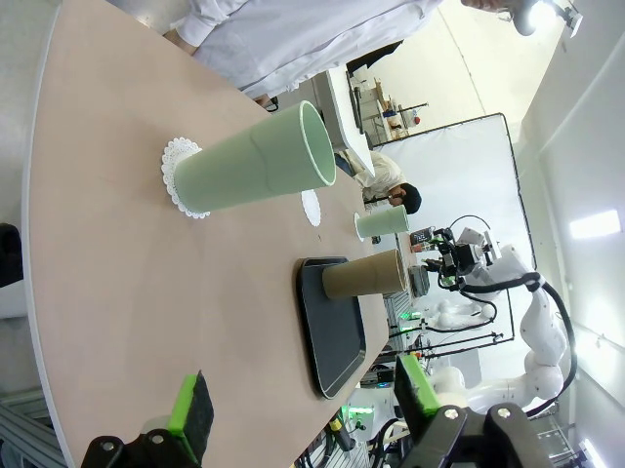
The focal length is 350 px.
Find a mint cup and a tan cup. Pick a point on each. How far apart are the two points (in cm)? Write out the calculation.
Mint cup: at (280, 156), depth: about 30.7 cm
Tan cup: at (376, 273), depth: about 66.0 cm
Difference across the image: about 20.6 cm
Depth difference = 66.0 - 30.7 = 35.3 cm
Total distance = sqrt(difference across the image^2 + depth difference^2) = sqrt(20.6^2 + 35.3^2) = 40.9 cm
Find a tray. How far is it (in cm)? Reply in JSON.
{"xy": [333, 327], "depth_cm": 70.6}
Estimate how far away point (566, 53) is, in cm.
193.2
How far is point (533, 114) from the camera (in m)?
3.114
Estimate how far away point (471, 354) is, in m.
2.569
